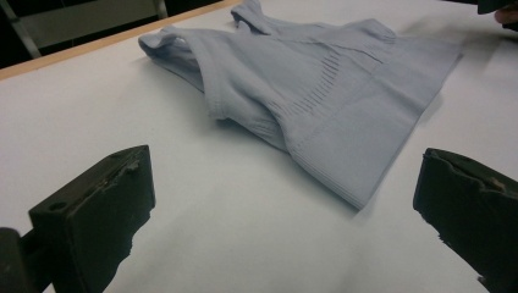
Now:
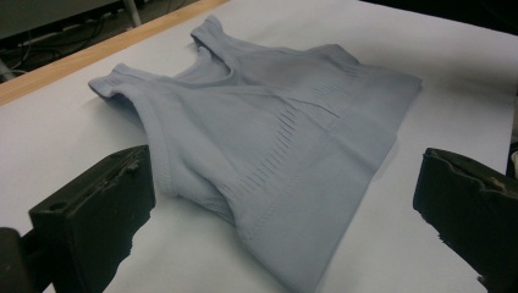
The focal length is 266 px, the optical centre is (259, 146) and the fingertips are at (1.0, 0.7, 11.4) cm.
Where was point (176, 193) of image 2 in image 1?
[225, 114]
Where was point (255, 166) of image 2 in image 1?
[302, 96]
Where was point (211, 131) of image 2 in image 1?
[258, 65]
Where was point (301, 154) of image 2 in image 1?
[346, 90]
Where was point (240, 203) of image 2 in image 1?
[289, 120]
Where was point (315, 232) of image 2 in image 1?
[363, 155]
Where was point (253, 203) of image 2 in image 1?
[301, 122]
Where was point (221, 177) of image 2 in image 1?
[270, 97]
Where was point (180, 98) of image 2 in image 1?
[227, 39]
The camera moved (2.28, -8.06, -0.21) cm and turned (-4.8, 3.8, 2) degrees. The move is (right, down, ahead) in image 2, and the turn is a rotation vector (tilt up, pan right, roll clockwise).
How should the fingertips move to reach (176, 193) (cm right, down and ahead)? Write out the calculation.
Same point in image 1: (225, 114)
Lens distortion: small
With the camera's turn undone = (225, 114) rotated by (4.8, -3.8, -2) degrees = (205, 92)
Shift in y = 92 - 193 = -101 px
Pixels from centre = 92 - 146 = -54 px
Depth = (focal length * move down - pixels from centre * move ahead) / shift = (266 * (-8.06) - (-54) * (-0.21)) / (-101) = (-2143.96 - 11.34) / (-101) = -2155.3 / (-101) = 21.3 cm
Right of the camera = (x - centre x) * depth / focal length = (176 - 259) * 21.3 / 266 = -6.6 cm
Down from the camera = (y - centre y) * depth / focal length = (193 - 146) * 21.3 / 266 = 3.8 cm
Offset = (right, down, depth) - fingertips = (-6.6, 3.8, 21.3) - (1.0, 0.7, 11.4) = (-7.6, 3.1, 9.9) cm
Would the fingertips close on that exact spot? no
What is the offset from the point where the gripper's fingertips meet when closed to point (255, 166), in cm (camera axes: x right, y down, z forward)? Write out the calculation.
Same point in image 1: (302, 96)
Lens distortion: small
With the camera's turn undone = (302, 96) rotated by (4.8, -3.8, -2) degrees = (283, 72)
Shift in y = 72 - 166 = -94 px
Pixels from centre = 72 - 146 = -74 px
Depth = (focal length * move down - pixels from centre * move ahead) / shift = (266 * (-8.06) - (-74) * (-0.21)) / (-94) = (-2143.96 - 15.54) / (-94) = -2159.5 / (-94) = 23.0 cm
Right of the camera = (x - centre x) * depth / focal length = (255 - 259) * 23.0 / 266 = -0.3 cm
Down from the camera = (y - centre y) * depth / focal length = (166 - 146) * 23.0 / 266 = 1.7 cm
Offset = (right, down, depth) - fingertips = (-0.3, 1.7, 23.0) - (1.0, 0.7, 11.4) = (-1.3, 1.0, 11.6) cm
Would the fingertips close on that exact spot? no
